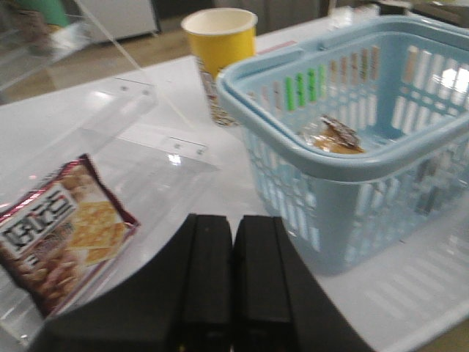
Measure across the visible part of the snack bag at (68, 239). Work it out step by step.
True size ≈ 12.1 cm
Edge pixels: (30, 192), (96, 274)
Size in the image = √((96 − 30)² + (274 − 192)²) = 105 px
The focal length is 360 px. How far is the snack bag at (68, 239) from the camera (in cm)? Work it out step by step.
Distance = focal length × true size ÷ size in the image = 360 × 12.1 ÷ 105 = 41.5 cm
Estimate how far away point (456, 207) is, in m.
0.473
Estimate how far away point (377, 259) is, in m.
0.424
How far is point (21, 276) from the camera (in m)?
0.360
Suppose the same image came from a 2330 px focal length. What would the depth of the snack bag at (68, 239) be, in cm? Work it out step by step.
Distance = focal length × true size ÷ size in the image = 2330 × 12.1 ÷ 105 = 268.5 cm
